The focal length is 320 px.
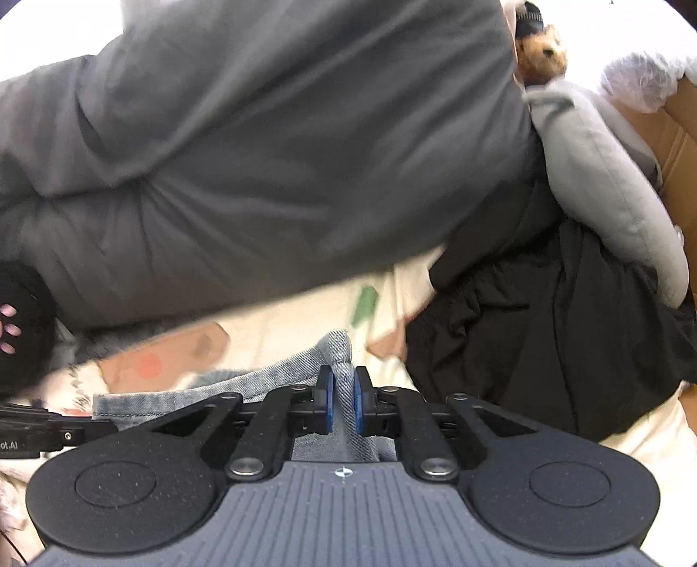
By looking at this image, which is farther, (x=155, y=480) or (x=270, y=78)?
(x=270, y=78)

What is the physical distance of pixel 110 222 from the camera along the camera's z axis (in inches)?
11.94

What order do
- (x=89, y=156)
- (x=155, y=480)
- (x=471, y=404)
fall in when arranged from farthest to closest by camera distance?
(x=89, y=156)
(x=471, y=404)
(x=155, y=480)

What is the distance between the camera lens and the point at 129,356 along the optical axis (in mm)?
349

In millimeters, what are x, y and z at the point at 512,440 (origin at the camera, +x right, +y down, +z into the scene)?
(38, 33, 63)

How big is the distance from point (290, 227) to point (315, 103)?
0.132m

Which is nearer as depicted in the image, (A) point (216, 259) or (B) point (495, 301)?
(B) point (495, 301)

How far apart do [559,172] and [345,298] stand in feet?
0.898

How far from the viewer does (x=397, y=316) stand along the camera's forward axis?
1.112 feet

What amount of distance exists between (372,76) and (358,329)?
256 mm

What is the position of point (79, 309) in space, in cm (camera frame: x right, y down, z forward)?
(-37.8, 1.9, 34.0)

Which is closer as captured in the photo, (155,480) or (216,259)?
(155,480)

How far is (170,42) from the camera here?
22.0cm

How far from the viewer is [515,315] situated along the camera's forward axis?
0.260 m

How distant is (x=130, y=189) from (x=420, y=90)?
0.332 m

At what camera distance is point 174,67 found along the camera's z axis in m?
0.234

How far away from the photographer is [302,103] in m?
0.268

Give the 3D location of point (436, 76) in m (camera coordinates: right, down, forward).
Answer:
(0.087, -0.216, 0.260)

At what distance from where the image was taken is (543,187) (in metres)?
0.287

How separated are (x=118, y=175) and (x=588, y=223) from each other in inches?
19.47

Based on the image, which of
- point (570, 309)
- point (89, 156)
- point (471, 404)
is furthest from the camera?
point (89, 156)

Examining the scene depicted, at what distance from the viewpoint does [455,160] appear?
292 millimetres

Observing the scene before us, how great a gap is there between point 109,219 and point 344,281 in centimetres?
30.1
